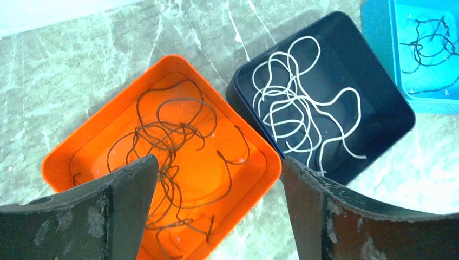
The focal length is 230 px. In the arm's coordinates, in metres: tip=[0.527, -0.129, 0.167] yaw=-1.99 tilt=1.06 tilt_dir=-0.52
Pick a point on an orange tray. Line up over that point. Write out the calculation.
Orange tray: pixel (78, 155)
Where the gripper would land: (204, 164)
Error right in the image ≈ -0.150 m
Error up in the image ≈ 0.009 m
Image right, in the arm's axes = (cos(yaw), sin(yaw)) = (cos(-1.99), sin(-1.99)) = (-0.407, -0.913)
Image up, in the arm's axes = (-sin(yaw), cos(yaw)) = (0.913, -0.407)
Move = error right × image right + error up × image up = -0.150 × (-0.407, -0.913) + 0.009 × (0.913, -0.407) = (0.069, 0.133) m
New position = tip + move = (0.527, -0.129) + (0.069, 0.133) = (0.596, 0.004) m
Distance to move = √(0.069² + 0.133²) = 0.150 m
Lined up already (within 0.02 m)? 0.150 ≥ 0.02, so no
